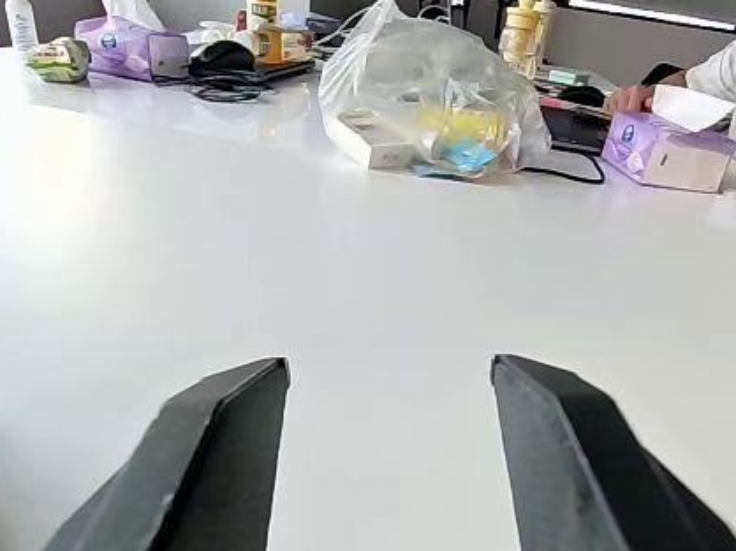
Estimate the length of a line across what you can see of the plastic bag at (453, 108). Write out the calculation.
Real size ≈ 26.6 cm
Endpoints: (335, 54), (547, 151)
Apparent size = sqrt((547 - 335)^2 + (151 - 54)^2) = 233 px
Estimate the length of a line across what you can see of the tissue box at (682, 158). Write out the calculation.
Real size ≈ 14.8 cm
Endpoints: (609, 138), (724, 171)
Apparent size = sqrt((724 - 609)^2 + (171 - 138)^2) = 120 px
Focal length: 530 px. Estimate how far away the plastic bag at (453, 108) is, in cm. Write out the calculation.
Depth = focal length * real size / apparent size = 530 * 26.6 / 233 = 60.5 cm
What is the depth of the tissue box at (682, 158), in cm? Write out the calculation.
Depth = focal length * real size / apparent size = 530 * 14.8 / 120 = 65.4 cm
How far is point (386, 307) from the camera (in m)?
0.313
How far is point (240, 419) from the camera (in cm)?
7.8
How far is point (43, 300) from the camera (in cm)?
26.7
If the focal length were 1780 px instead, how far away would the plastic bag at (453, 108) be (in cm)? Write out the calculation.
Depth = focal length * real size / apparent size = 1780 * 26.6 / 233 = 203.2 cm
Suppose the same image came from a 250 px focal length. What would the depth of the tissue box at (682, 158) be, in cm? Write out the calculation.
Depth = focal length * real size / apparent size = 250 * 14.8 / 120 = 30.8 cm
